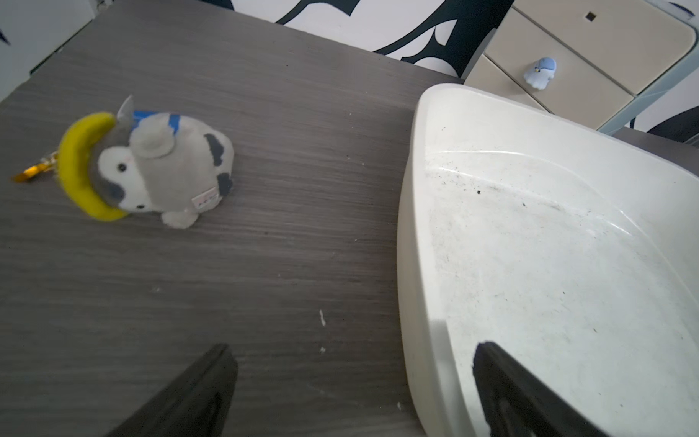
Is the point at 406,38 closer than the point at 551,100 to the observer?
No

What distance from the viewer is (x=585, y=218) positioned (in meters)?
0.290

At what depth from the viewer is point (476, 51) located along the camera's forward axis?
44.4 cm

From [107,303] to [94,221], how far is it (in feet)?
0.181

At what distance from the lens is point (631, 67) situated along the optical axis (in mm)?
249

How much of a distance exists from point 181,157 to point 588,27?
15.49 inches

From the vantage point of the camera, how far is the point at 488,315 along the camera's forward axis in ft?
0.666

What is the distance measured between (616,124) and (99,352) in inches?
19.59

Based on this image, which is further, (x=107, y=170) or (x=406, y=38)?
(x=406, y=38)

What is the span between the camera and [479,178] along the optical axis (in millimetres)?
282

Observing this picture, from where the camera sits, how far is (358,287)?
0.188 m

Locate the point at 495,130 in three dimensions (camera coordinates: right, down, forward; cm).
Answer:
(14.5, -8.1, 25.5)

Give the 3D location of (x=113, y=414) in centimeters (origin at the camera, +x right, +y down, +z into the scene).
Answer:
(-11.2, 8.7, 12.1)

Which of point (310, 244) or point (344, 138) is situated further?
point (344, 138)

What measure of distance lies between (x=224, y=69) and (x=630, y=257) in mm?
494

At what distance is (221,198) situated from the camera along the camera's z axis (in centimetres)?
18.1

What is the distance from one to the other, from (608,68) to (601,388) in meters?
0.281

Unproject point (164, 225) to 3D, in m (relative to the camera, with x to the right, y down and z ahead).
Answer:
(-0.127, 0.004, 0.174)

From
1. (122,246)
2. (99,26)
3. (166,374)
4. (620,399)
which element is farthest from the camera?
(99,26)

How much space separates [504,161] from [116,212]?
1.088 feet

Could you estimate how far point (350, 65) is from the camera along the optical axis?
376 mm

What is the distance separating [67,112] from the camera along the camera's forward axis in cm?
20.2

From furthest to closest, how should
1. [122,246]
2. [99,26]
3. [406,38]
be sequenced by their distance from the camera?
[406,38] > [99,26] > [122,246]
